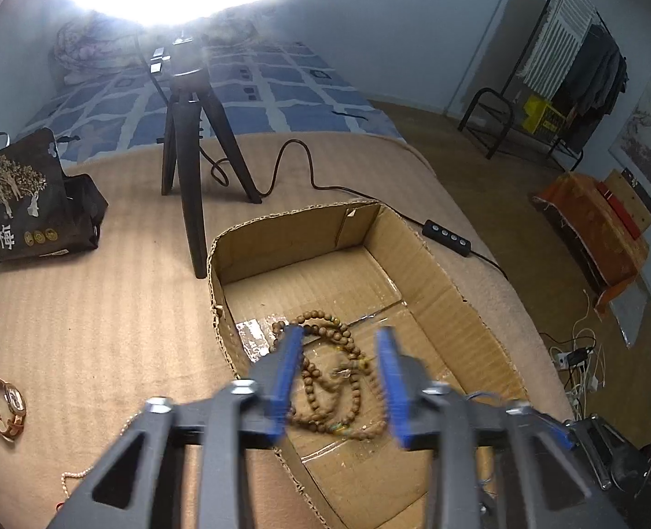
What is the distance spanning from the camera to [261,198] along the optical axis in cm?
32.3

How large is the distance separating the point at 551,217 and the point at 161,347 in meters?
1.68

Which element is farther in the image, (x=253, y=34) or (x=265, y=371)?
(x=253, y=34)

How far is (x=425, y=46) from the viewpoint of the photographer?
124.8cm

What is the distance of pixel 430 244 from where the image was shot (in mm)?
335

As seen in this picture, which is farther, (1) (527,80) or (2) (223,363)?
(1) (527,80)

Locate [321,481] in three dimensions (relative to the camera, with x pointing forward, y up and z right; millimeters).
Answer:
(157, -153, -5)

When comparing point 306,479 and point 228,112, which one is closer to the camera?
point 306,479

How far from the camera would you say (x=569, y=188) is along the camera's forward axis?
3.291 ft

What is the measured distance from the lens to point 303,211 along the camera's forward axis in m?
0.23

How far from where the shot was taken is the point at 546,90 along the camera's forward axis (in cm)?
114.6

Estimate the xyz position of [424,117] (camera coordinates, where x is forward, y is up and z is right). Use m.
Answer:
(1.556, 0.942, 0.622)

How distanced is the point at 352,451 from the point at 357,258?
7.19 inches

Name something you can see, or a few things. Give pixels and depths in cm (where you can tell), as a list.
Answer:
- watch (8,408)
- ring-light tripod (188,155)
- brown wooden bead necklace (337,375)
- dark bag (24,206)
- open cardboard box (456,293): 21.7 cm
- cable switch (447,238)

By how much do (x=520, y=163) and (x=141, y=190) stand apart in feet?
7.12

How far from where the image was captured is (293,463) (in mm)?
139

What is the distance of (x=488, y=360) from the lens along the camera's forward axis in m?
0.20

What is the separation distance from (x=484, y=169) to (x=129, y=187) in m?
1.56
